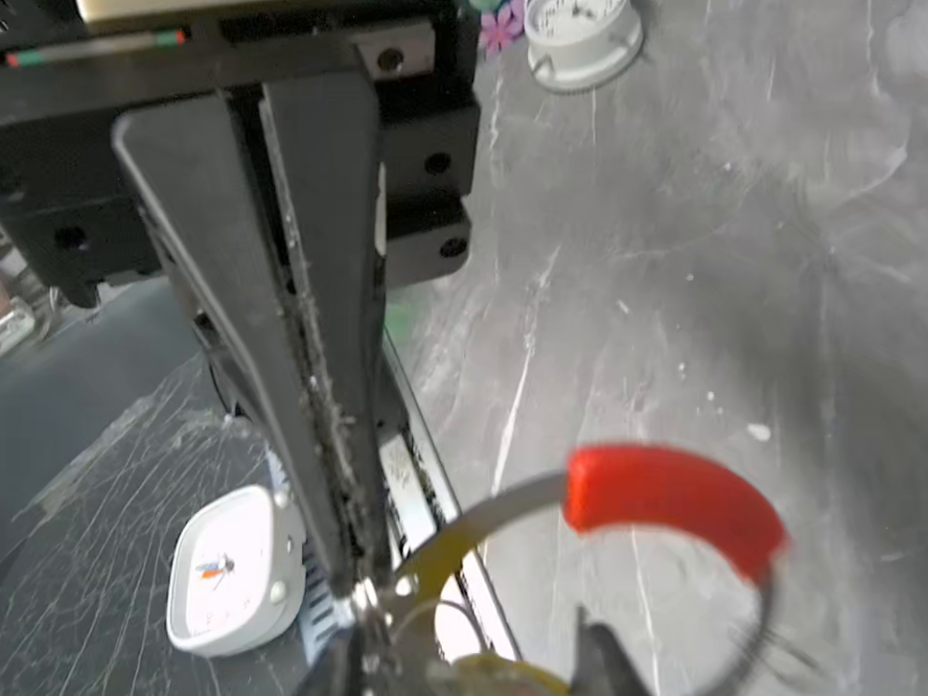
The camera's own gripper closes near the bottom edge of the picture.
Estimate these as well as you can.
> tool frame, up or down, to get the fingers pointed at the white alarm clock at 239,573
down
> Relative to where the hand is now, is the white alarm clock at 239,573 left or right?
left
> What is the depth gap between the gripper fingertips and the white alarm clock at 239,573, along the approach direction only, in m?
0.242m
